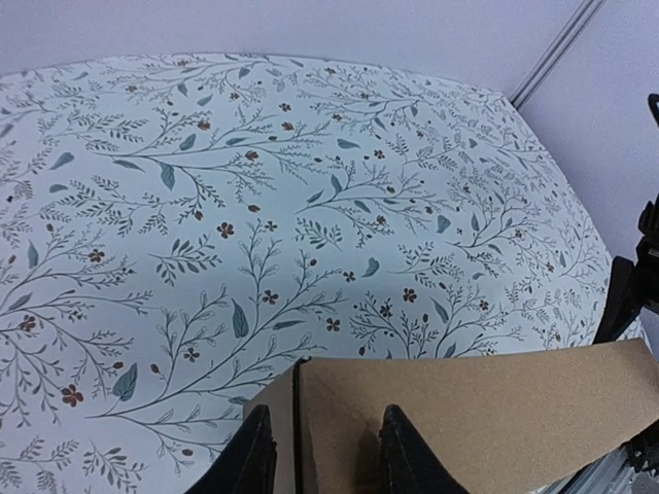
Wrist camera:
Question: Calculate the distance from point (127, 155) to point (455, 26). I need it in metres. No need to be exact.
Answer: 0.60

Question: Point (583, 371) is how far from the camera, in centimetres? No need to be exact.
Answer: 14

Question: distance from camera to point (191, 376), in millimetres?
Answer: 253

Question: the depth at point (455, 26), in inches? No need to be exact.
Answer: 22

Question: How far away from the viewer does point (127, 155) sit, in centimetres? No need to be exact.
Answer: 34

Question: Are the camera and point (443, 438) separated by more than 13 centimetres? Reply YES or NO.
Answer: NO.

